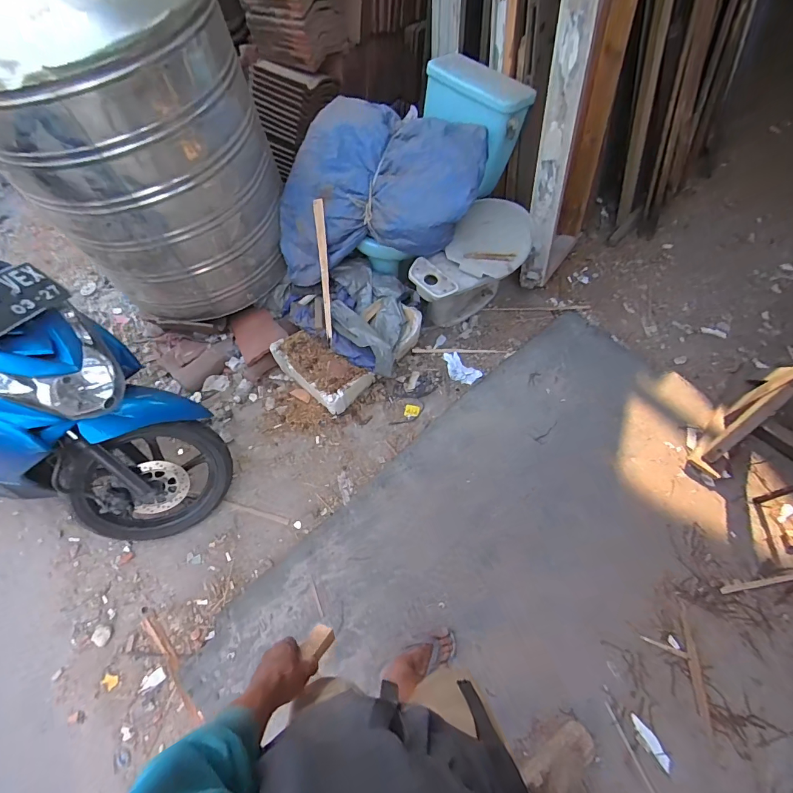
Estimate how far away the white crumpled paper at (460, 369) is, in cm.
173.3
